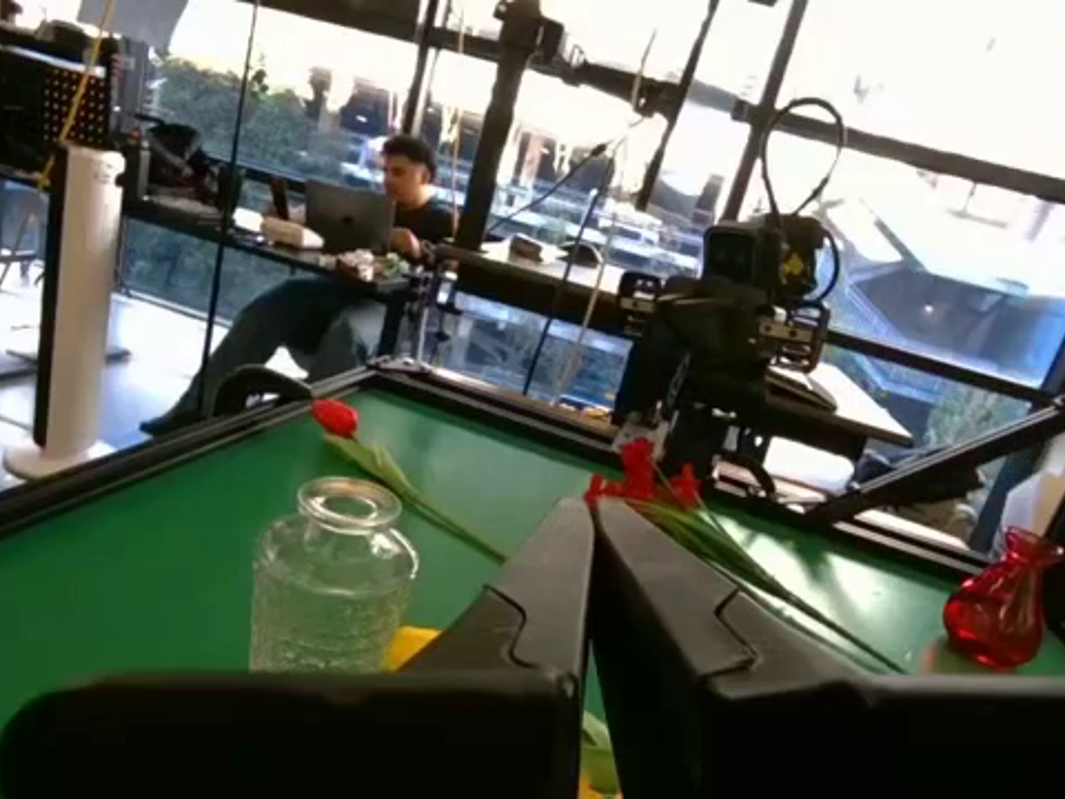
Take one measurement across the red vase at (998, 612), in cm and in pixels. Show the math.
Actual span ≈ 11.5 cm
Endpoints: (975, 660), (1037, 535)
Span in the image = sqrt((1037 - 975)^2 + (660 - 535)^2) = 140 px
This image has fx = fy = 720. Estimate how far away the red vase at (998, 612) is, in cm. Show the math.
Distance = focal length * actual span / span in the image = 720 * 11.5 / 140 = 59.1 cm
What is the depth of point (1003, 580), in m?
0.586
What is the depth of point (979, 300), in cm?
315.5
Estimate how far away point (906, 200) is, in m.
3.116
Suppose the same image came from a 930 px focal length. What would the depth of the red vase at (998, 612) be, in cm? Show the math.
Distance = focal length * actual span / span in the image = 930 * 11.5 / 140 = 76.4 cm
